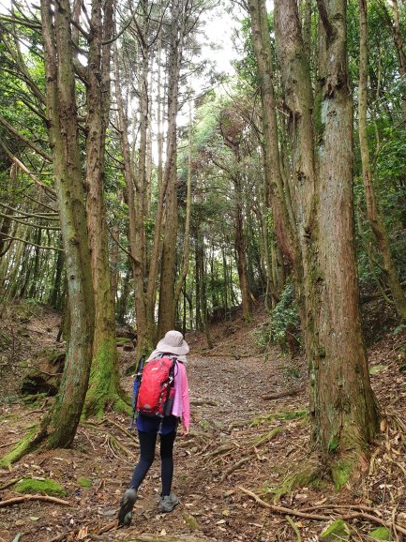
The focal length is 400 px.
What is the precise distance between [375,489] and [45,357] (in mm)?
8311

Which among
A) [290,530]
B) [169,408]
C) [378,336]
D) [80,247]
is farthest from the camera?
[378,336]

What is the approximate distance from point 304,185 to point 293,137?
57 cm

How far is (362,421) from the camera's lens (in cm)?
347

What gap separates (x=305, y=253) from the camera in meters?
4.01

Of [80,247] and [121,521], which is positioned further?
[80,247]

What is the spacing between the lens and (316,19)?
9270mm

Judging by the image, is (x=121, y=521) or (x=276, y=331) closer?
(x=121, y=521)

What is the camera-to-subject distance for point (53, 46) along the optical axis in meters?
5.20

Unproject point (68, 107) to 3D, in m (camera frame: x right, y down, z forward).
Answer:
(-1.81, -2.21, 5.42)

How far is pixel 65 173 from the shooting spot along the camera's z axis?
198 inches

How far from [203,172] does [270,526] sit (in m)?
18.9

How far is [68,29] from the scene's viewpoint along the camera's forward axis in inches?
208

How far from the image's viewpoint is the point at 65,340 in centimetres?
1302

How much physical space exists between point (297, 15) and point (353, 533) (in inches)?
198

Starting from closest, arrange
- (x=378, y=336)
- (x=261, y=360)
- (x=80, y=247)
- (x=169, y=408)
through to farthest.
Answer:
(x=169, y=408), (x=80, y=247), (x=378, y=336), (x=261, y=360)

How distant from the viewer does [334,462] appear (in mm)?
3404

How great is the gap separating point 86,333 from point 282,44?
4.00 meters

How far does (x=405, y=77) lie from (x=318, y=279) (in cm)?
595

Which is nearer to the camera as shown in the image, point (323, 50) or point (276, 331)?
point (323, 50)

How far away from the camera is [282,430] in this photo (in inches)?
200

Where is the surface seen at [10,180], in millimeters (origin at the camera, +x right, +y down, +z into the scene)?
(-5258, -2474, 10937)

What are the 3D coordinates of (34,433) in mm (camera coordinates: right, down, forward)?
(-1949, 1879, 4597)
